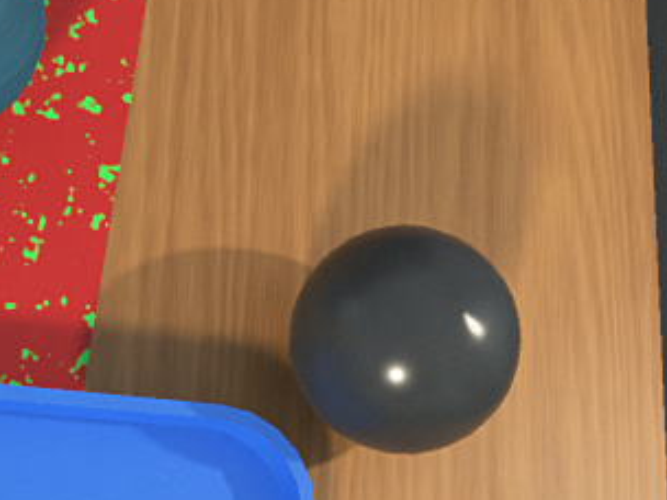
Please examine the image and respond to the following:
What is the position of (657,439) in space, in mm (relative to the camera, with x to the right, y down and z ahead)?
(109, 65, 424)

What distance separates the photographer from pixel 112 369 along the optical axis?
355 mm

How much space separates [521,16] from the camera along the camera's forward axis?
0.458m

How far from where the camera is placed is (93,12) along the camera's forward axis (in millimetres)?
388

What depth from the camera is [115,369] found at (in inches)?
13.98

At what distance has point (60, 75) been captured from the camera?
0.377 metres

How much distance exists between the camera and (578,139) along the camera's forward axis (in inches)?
17.76

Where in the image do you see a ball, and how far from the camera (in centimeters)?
(404, 338), 32.5 centimeters

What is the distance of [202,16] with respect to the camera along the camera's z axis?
405mm

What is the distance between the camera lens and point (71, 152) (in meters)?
0.370
